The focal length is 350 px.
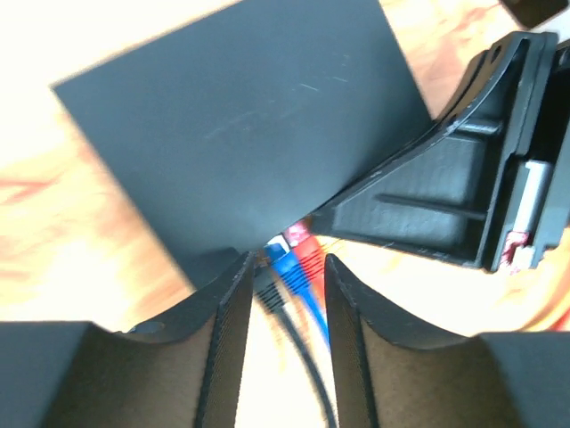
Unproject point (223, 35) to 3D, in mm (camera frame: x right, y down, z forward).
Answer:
(-30, -81, 154)

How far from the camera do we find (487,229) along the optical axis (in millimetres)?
151

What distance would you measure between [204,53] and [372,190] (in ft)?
0.33

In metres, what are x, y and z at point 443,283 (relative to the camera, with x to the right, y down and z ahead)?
(0.103, 0.045, 0.232)

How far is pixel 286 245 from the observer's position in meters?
0.17

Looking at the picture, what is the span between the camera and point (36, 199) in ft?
0.49

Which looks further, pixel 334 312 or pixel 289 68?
pixel 289 68

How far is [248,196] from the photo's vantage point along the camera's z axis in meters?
0.16

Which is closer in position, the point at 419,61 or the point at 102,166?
the point at 102,166

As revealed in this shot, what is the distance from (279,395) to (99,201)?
13.7 centimetres

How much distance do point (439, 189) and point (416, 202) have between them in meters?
0.01

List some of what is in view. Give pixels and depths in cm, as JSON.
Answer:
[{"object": "black plug", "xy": [266, 292], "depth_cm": 16.9}]

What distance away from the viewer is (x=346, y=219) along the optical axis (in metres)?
0.17

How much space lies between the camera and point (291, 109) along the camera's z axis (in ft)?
0.54

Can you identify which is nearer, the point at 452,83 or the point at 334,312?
the point at 334,312

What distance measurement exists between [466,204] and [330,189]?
0.06 m

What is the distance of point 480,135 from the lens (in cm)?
15.3

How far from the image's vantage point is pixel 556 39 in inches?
5.26
